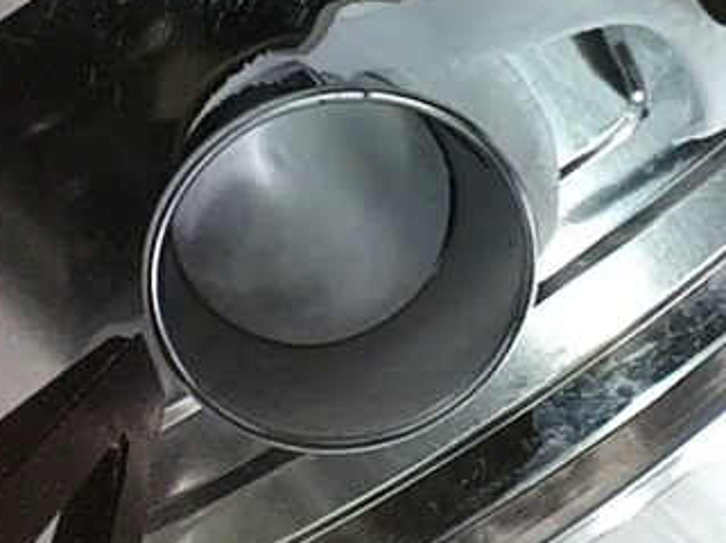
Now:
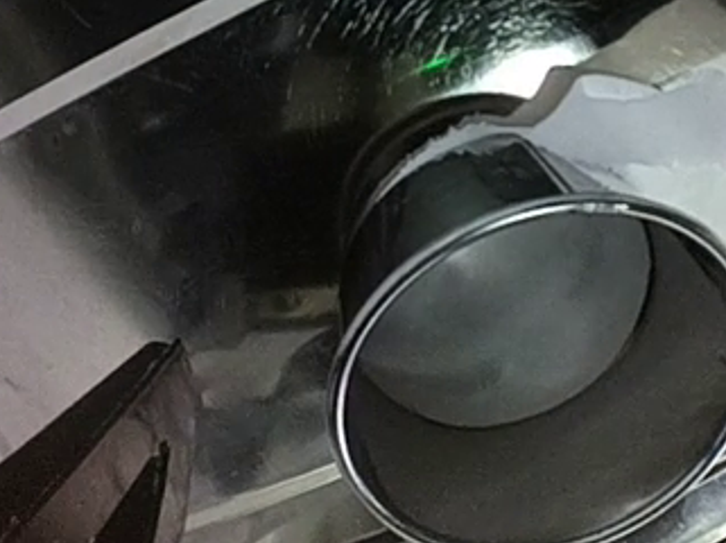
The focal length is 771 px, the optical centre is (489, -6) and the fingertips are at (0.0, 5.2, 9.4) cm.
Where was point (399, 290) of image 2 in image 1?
[188, 180]
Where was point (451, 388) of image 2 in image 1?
[282, 306]
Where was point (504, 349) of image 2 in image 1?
[328, 262]
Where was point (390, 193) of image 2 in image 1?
[197, 127]
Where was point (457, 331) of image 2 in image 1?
[283, 247]
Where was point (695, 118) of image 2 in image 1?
[427, 24]
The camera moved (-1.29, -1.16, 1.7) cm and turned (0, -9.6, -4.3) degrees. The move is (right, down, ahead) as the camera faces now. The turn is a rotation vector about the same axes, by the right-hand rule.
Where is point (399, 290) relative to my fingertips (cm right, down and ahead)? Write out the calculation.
Match in image 1: (188, 180)
Lens distortion: large, but it has little effect on this depth
Corrected for the turn = (188, 180) rotated by (0, 9.6, 4.3) degrees = (317, 153)
Disparity in y = 153 - 290 = -137 px
Pixels from centre = 153 - (-6) = 159 px
Depth = (focal length × move down - pixels from centre × move ahead) / disparity = (771 × (-1.16) - 159 × 1.7) / (-137) = (-894.36 - 270.3) / (-137) = -1164.66 / (-137) = 8.5 cm
Right of the camera = (x - centre x) × depth / focal length = (399 - 489) × 8.5 / 771 = -1.0 cm
Down from the camera = (y - centre y) × depth / focal length = (290 - (-6)) × 8.5 / 771 = 3.3 cm
Offset = (right, down, depth) - fingertips = (-1.0, 3.3, 8.5) - (0.0, 5.2, 9.4) = (-1.0, -1.9, -0.9) cm
Between the fingers? no
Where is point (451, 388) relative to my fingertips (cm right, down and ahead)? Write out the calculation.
Match in image 1: (282, 306)
Lens distortion: too large to triangulate
Depth ≈ 11.8 cm
Right of the camera ≈ -0.6 cm
Down from the camera ≈ 6.6 cm
Offset = (right, down, depth) - fingertips = (-0.6, 6.6, 11.8) - (0.0, 5.2, 9.4) = (-0.6, 1.4, 2.4) cm
Between the fingers? no
